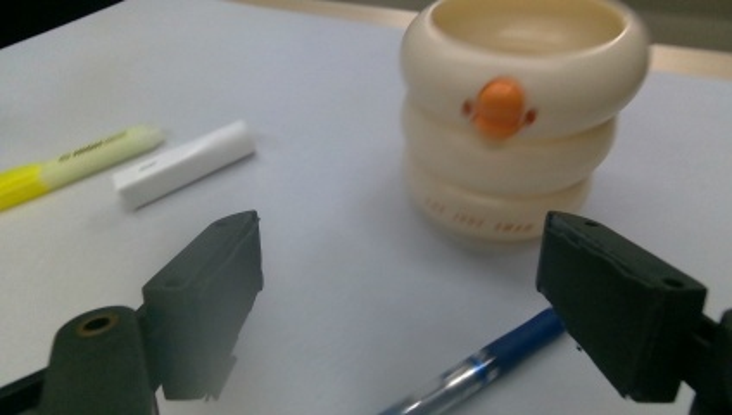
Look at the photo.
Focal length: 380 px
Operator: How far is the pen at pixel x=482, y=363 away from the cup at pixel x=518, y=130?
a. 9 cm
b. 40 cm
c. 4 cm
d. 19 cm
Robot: a. 9 cm
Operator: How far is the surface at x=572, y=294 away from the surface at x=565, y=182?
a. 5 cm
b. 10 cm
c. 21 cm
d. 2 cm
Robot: b. 10 cm
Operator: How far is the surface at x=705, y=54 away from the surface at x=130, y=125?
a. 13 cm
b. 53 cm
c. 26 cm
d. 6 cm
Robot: b. 53 cm
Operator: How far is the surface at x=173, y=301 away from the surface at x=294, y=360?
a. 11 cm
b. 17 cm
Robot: a. 11 cm
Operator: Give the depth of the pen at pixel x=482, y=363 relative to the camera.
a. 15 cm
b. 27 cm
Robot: a. 15 cm
